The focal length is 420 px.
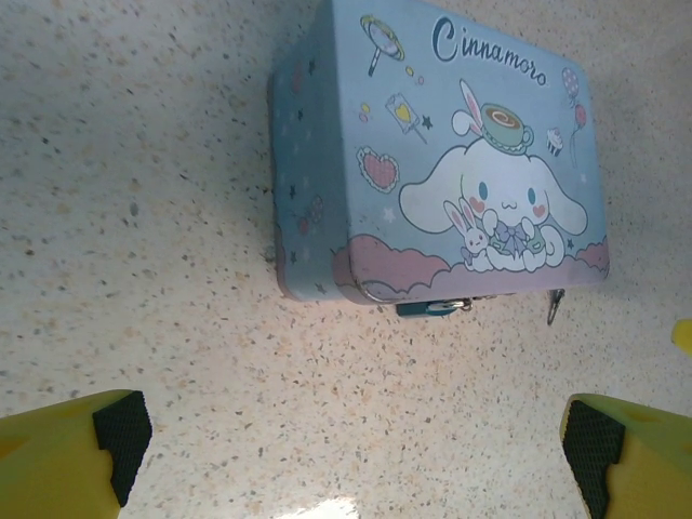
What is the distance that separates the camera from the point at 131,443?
0.09 metres

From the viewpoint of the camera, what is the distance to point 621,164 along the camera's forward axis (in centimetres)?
40.8

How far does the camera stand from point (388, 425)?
0.24 metres

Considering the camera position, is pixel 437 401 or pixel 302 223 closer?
pixel 302 223

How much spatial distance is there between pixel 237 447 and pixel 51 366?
84 mm

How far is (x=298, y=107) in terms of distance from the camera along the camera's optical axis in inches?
7.26

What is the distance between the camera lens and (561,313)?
1.084 feet

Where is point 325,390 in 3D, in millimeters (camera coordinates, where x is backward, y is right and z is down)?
(-219, -10, 69)

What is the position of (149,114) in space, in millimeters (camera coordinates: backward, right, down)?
(-189, -89, -66)

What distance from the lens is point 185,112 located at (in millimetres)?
198

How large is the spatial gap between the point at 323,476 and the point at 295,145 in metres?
0.16

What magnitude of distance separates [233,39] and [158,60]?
0.134ft

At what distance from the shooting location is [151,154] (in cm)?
18.8

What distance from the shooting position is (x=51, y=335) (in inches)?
6.35

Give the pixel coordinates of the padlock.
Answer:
(433, 308)

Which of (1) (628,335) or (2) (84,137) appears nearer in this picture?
(2) (84,137)

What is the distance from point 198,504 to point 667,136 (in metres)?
0.57

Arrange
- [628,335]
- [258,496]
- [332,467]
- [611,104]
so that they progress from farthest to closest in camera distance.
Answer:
[611,104], [628,335], [332,467], [258,496]
